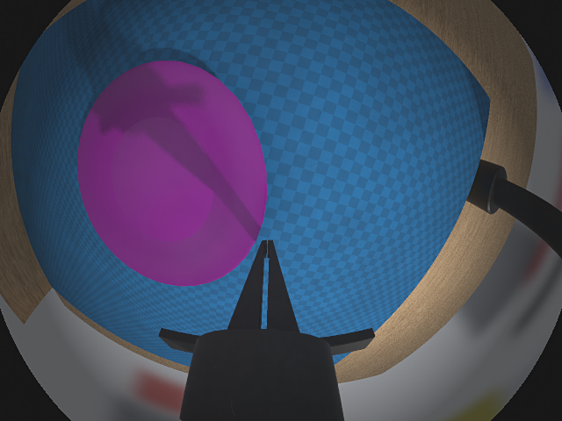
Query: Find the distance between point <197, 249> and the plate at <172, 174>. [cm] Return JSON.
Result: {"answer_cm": 8.1}
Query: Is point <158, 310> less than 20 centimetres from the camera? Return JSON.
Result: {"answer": false}
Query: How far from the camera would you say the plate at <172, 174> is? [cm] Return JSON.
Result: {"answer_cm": 14.9}
